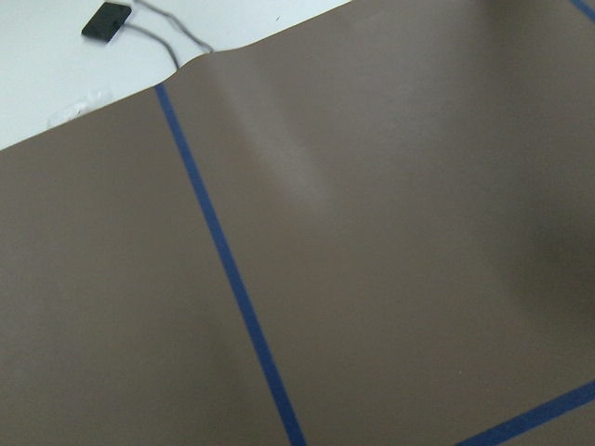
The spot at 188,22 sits 62.2 cm from the camera.
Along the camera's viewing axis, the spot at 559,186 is 33.6 cm out.
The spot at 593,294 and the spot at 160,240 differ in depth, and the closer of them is the spot at 593,294.
